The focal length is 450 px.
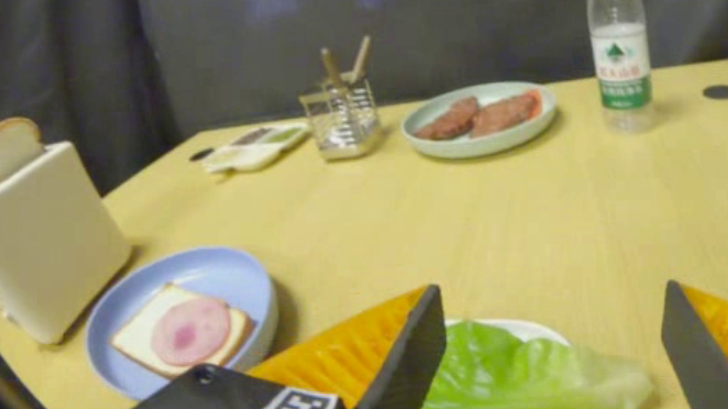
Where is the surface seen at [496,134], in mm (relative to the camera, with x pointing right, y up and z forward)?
(148, 89, 485)

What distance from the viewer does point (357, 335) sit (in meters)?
0.129

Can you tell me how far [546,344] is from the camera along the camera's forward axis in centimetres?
21.8

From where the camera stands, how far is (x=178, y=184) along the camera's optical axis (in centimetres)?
76.0

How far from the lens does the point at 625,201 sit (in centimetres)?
34.1

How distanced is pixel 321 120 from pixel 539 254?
405 millimetres

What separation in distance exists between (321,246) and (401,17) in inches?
23.64

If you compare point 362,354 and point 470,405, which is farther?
point 470,405

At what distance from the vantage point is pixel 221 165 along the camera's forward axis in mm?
724

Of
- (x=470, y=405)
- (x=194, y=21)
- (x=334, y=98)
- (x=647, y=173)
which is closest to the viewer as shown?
(x=470, y=405)

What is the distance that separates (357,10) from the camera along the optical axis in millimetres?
850

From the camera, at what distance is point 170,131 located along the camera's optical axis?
117.9 centimetres

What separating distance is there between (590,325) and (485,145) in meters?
0.299

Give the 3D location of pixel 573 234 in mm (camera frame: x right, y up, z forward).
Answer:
(163, -31, 332)

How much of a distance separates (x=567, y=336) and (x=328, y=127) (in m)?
0.471

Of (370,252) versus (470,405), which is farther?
(370,252)

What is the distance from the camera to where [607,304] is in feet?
0.839

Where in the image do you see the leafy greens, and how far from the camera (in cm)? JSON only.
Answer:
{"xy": [515, 405], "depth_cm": 19.7}
